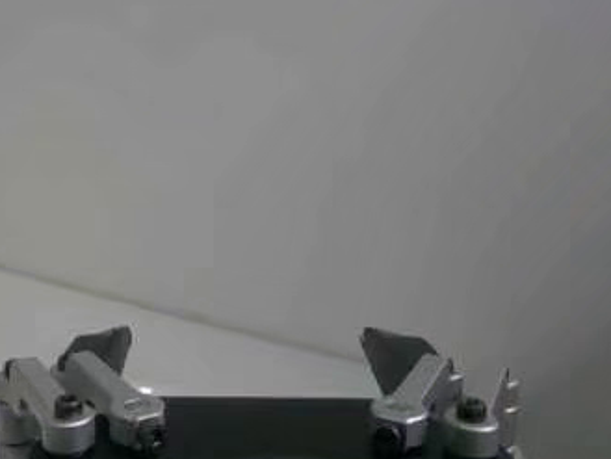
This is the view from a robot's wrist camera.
Pixel (x=15, y=19) closer than 870 mm to the lens? yes
Let me know the depth of pixel (x=567, y=404). (Unit: millimeters) 601 mm
What's the depth to pixel (x=71, y=170)? (Unit: millimeters) 556 mm
how far between pixel (x=71, y=170) and pixel (x=567, y=404)
(Unit: millimeters) 509 mm
For the log: distance between pixel (x=73, y=160) and pixel (x=231, y=287)? (Unit: millimeters) 193 mm
How far off is pixel (x=15, y=19) from pixel (x=324, y=199)? (Unit: millimeters) 332 mm
What is the distance between the camera and pixel (x=73, y=160)? (Unit: millimeters) 554 mm
How much distance separates the camera from pixel (x=231, y=287)? (Unit: millimeters) 580 mm
